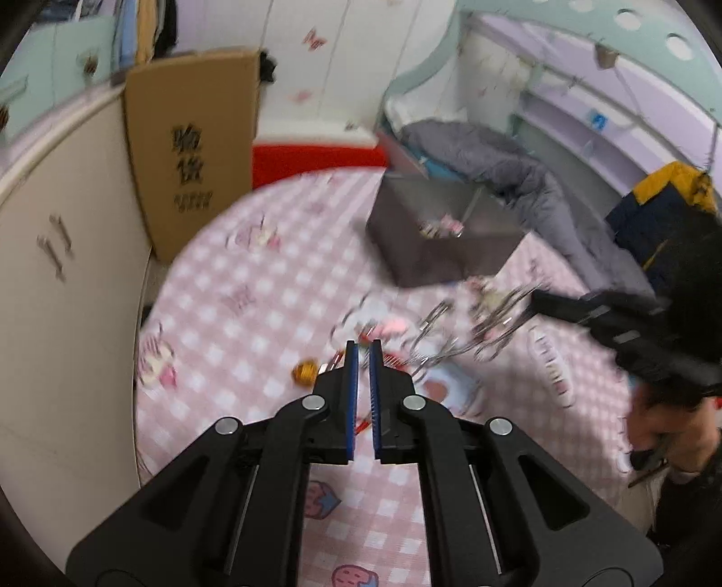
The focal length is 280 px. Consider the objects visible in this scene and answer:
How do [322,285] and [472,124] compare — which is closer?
[322,285]

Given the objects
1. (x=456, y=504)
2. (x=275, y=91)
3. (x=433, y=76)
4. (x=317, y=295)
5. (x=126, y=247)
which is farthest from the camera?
(x=433, y=76)

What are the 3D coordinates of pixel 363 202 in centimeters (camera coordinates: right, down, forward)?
(0.0, -9.3, 33.1)

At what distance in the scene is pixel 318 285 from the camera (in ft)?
0.77

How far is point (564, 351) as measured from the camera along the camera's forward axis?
0.823 ft

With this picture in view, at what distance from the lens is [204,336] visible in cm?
17.5

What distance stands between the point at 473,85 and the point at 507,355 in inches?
77.72

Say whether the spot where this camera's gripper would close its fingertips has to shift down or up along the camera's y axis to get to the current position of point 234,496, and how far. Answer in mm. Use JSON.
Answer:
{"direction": "down", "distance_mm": 17}

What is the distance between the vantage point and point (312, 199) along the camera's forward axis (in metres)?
0.31

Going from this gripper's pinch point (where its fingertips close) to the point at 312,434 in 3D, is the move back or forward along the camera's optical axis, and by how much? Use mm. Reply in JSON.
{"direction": "back", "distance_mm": 59}

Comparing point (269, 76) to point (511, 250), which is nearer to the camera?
point (511, 250)

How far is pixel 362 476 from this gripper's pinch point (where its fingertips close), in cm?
8.6

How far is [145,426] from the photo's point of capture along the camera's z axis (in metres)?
0.12

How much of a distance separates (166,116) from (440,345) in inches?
36.49

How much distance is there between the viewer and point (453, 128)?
4.495ft

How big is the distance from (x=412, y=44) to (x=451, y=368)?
1745mm

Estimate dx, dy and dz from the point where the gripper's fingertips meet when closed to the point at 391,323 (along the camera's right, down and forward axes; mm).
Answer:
(24, 1, 95)

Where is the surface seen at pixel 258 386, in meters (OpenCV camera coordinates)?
(-0.068, 0.070, 0.164)

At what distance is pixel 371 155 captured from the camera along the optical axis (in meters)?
1.36

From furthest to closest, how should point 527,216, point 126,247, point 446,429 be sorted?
point 527,216, point 126,247, point 446,429

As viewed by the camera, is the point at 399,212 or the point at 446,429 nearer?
the point at 446,429

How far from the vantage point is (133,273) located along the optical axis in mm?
742

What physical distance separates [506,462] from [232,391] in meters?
0.16

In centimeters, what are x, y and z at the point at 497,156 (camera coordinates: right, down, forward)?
(66.5, -60.8, 116.6)

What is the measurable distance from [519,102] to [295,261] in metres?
2.35

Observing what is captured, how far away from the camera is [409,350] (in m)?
0.21

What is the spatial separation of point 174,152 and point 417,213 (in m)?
0.84
